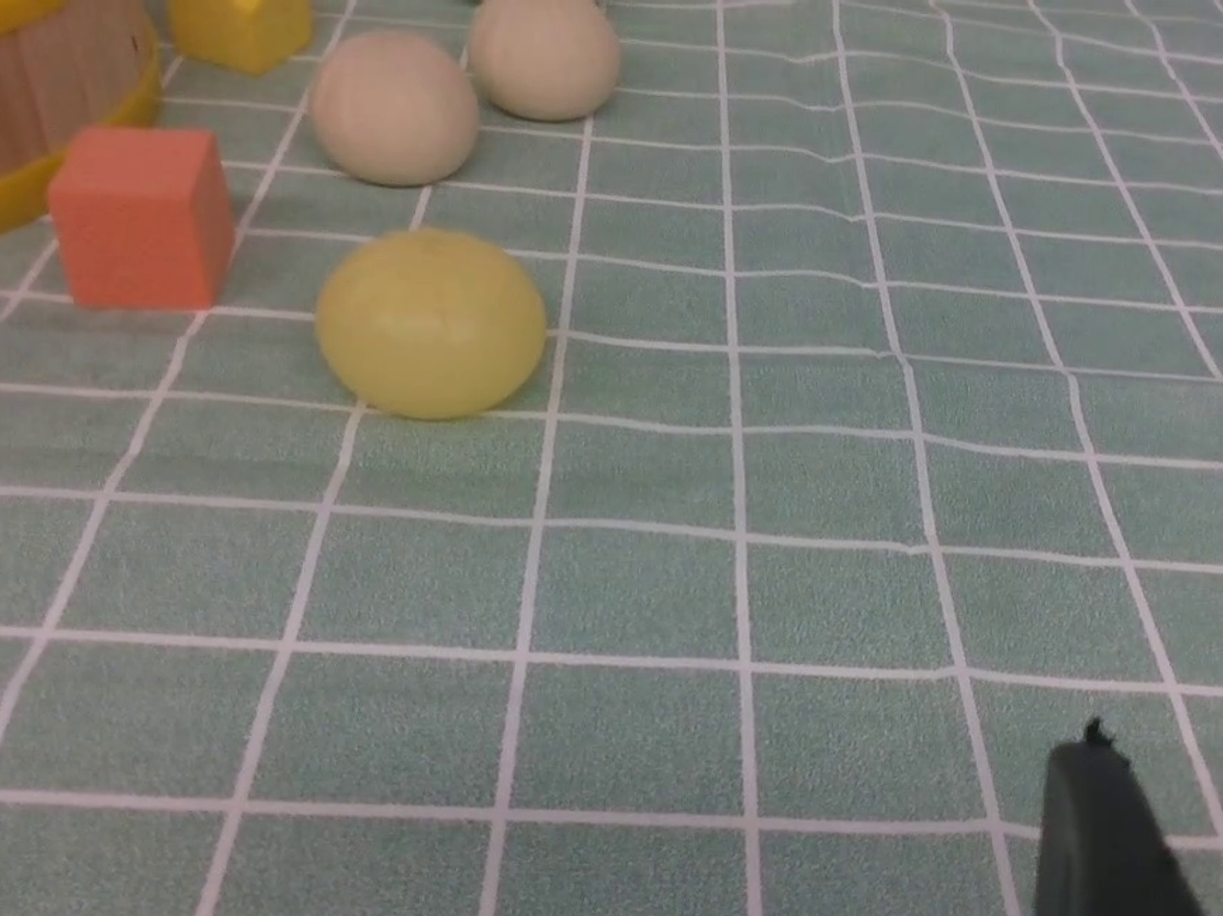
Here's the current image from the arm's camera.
* **width (the orange foam cube at column 135, row 199):** 0.05 m
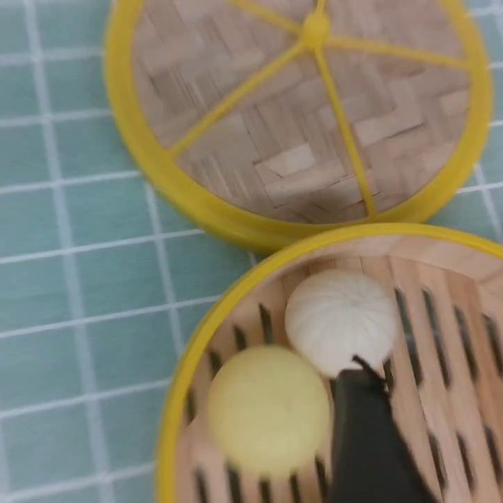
* **width (the yellow bun at column 267, row 399):** 0.06 m
